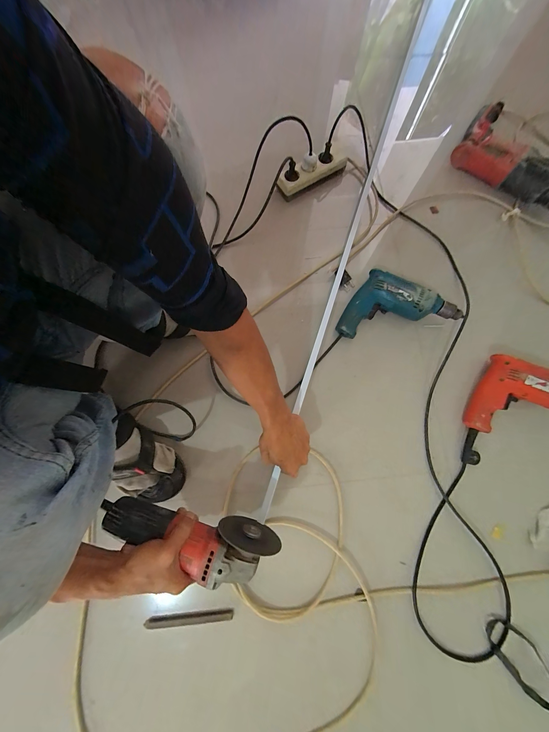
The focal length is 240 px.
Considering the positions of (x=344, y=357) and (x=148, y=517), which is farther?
(x=344, y=357)

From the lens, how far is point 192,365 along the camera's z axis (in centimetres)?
54.9

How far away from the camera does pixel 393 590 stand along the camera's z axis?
45.8 centimetres

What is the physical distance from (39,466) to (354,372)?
50.8 cm

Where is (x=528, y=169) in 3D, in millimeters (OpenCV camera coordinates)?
(619, -479, 588)

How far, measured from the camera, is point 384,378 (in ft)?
1.76

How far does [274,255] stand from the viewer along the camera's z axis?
592 millimetres

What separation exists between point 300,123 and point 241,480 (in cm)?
84.9

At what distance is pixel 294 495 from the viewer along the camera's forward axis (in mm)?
491

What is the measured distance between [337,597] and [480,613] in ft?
0.86

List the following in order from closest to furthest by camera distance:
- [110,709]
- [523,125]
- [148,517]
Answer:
1. [148,517]
2. [110,709]
3. [523,125]

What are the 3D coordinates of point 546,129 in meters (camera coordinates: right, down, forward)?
(0.762, -0.662, 0.676)

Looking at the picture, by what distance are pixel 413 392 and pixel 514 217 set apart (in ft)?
1.80

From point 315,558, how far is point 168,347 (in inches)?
21.09

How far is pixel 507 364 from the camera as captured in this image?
0.50 meters

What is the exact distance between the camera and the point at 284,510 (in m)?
0.49

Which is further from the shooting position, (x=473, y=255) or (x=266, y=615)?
(x=473, y=255)

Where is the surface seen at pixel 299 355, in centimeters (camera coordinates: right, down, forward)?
(5.7, -2.4, 55.6)

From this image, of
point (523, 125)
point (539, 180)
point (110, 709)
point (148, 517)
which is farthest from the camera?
point (523, 125)

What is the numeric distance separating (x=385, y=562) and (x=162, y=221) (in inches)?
25.04

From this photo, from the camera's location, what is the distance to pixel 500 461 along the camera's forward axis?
505 millimetres

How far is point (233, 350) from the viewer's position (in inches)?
11.87
